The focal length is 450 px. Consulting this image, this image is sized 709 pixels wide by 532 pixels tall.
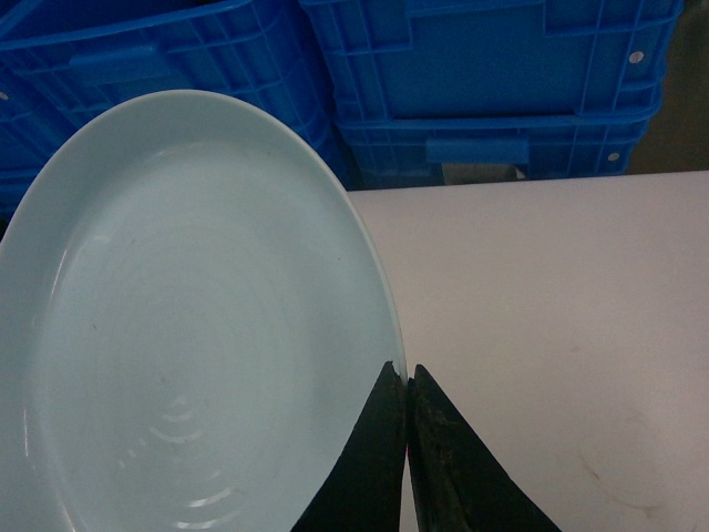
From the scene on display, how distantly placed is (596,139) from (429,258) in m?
0.199

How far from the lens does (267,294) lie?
0.437 ft

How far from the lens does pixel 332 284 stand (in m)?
0.122

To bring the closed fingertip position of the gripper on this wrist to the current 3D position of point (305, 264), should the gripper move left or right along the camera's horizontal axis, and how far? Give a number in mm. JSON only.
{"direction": "left", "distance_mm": 25}

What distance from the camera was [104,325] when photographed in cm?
16.0

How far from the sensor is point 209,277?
14.2 cm

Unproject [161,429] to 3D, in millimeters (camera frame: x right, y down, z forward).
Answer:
(-65, 50, 144)

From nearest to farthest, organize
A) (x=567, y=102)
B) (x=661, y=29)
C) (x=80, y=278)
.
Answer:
(x=80, y=278) < (x=661, y=29) < (x=567, y=102)

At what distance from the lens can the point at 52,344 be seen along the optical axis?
16.7 centimetres

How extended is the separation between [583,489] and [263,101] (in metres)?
0.416

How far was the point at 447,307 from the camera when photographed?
387 mm

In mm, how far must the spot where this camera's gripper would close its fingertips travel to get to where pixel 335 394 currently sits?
27

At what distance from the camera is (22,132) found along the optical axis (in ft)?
1.706

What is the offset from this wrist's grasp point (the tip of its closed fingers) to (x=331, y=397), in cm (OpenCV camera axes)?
(-1.7, 1.0, 1.9)

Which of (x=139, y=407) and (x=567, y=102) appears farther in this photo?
(x=567, y=102)

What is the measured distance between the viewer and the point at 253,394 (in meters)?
0.131

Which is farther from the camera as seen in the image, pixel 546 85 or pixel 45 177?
pixel 546 85

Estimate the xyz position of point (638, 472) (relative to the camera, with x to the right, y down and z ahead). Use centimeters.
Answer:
(18.1, 12.9, 28.8)

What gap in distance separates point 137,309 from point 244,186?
6.0 centimetres

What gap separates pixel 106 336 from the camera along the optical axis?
15.9cm

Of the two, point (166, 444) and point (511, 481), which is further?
point (166, 444)

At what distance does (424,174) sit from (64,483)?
0.443 m

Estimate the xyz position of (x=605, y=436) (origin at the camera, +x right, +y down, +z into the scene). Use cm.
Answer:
(16.9, 11.1, 30.4)

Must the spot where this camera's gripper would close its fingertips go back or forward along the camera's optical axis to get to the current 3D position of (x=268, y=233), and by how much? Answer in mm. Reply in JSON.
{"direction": "forward", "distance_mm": 32}

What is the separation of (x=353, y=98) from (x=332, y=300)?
1.239 ft

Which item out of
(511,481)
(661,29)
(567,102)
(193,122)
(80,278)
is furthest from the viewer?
(567,102)
